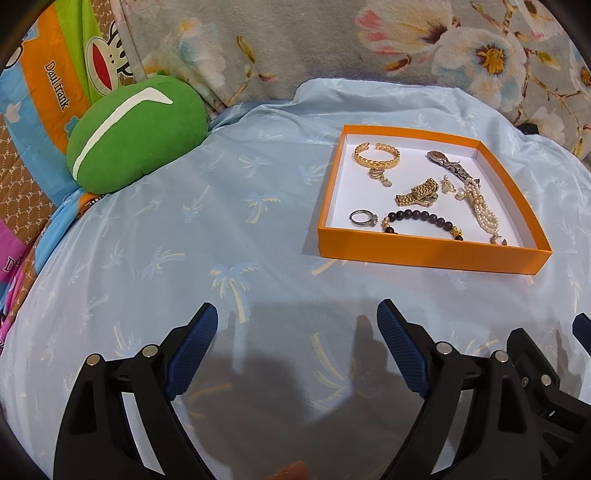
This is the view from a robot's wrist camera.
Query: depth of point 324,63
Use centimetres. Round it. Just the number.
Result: 33
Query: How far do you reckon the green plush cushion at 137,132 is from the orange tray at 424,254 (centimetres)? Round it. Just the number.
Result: 49
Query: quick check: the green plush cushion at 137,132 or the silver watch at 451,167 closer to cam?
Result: silver watch
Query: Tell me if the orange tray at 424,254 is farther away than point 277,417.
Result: Yes.
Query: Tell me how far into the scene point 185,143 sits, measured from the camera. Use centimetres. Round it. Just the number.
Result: 39
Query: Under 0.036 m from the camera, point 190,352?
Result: No.
